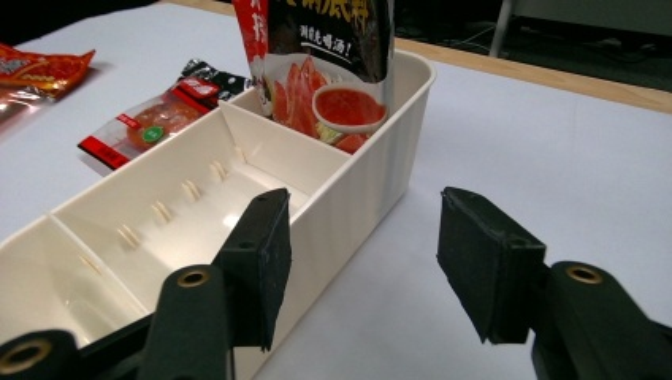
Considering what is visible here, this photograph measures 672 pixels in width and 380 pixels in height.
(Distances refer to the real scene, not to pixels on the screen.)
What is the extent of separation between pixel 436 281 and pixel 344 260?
2.21 inches

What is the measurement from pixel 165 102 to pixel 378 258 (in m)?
0.248

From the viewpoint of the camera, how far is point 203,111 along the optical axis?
12.50 inches

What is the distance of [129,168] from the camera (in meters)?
0.212

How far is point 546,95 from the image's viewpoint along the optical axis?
321mm

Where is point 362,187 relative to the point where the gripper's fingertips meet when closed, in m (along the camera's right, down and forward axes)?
(0.004, -0.010, 0.056)

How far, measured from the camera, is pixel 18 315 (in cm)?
18.3

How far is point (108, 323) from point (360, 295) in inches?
5.67

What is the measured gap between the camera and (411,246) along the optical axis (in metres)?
0.221

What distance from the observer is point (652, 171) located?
0.250 metres

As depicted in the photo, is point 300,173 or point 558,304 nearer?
point 558,304

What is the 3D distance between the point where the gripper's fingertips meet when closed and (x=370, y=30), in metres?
0.084

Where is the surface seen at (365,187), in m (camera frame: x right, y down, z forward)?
(0.015, -0.002, 0.173)

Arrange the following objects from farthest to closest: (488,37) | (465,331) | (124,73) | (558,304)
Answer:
1. (488,37)
2. (124,73)
3. (465,331)
4. (558,304)

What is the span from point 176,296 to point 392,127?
0.126 metres

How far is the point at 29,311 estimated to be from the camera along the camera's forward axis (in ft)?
0.614

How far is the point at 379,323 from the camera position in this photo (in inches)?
7.44

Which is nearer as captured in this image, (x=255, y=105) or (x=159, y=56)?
(x=255, y=105)

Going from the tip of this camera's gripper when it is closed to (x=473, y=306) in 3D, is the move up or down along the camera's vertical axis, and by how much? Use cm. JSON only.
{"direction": "down", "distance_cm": 2.0}

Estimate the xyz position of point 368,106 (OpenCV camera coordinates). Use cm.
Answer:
(1.7, -4.1, 16.8)

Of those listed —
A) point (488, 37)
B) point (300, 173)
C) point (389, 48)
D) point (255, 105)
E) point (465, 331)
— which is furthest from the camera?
point (488, 37)

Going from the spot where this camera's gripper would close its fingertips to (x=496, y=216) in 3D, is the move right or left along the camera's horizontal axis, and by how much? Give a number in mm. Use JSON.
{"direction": "right", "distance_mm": 30}

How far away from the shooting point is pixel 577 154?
0.875 feet

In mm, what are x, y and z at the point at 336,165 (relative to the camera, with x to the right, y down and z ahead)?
(1, -15, 204)

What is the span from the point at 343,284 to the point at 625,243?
177mm

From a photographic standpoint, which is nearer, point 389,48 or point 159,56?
point 389,48

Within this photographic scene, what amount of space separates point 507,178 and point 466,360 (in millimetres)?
140
